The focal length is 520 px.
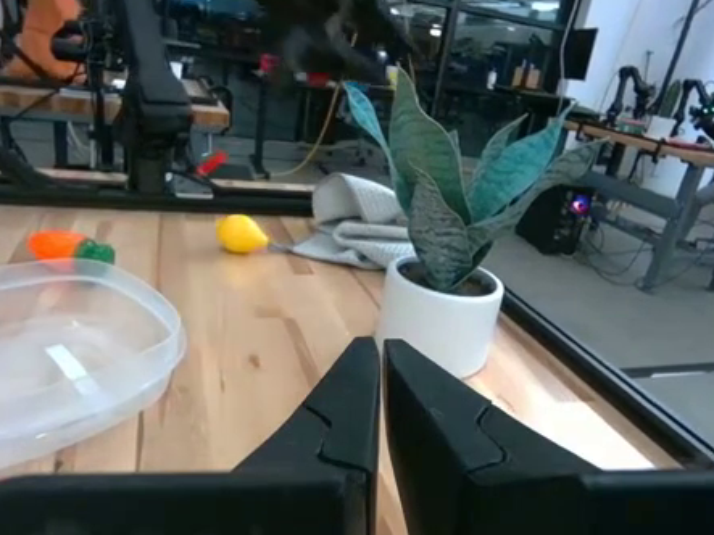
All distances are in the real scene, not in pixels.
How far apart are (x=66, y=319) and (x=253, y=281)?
18.6 cm

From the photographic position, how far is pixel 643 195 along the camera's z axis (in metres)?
3.181

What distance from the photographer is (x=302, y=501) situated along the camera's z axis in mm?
35

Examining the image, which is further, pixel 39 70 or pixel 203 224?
pixel 39 70

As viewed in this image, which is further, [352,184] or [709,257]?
[709,257]

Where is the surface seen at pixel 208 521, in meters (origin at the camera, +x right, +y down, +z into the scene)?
(-0.010, 0.017, 0.036)

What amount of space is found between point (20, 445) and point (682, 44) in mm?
4636

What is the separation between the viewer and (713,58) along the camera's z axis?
12.339ft

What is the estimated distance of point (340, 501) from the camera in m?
0.035

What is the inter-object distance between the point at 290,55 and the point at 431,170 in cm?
18.1

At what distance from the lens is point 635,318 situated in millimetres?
2605

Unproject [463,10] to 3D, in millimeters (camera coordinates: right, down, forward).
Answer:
(875, -2123, 4336)

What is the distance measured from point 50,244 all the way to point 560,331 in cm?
50.2

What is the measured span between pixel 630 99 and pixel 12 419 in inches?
173.01

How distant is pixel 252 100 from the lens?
14.879 ft

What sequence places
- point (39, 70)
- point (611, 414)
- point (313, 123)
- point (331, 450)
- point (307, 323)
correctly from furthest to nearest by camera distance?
point (313, 123) > point (39, 70) > point (307, 323) > point (611, 414) > point (331, 450)

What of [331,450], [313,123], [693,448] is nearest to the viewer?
[331,450]

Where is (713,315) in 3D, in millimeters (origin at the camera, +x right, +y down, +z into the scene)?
(1885, 252, 2801)

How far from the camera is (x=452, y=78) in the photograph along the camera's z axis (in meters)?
4.455

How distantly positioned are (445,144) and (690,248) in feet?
11.199

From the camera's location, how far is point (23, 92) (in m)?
1.520

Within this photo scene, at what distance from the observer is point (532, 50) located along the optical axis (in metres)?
4.315
